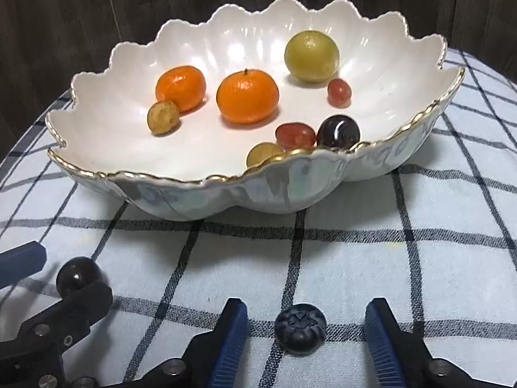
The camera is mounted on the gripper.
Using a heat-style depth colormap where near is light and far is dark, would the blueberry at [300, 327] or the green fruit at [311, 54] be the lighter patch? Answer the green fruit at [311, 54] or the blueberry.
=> the blueberry
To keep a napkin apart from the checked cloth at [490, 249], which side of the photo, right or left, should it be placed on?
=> left
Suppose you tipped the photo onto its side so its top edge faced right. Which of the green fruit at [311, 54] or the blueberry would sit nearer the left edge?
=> the blueberry
